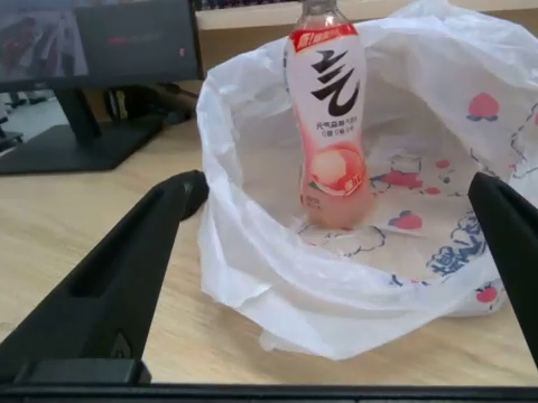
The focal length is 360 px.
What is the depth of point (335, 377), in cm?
22.1
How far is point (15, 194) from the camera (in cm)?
49.5
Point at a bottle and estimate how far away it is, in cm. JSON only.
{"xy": [330, 123], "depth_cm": 28.6}
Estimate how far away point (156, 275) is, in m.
0.097
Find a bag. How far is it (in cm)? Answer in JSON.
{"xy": [284, 325], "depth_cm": 21.8}
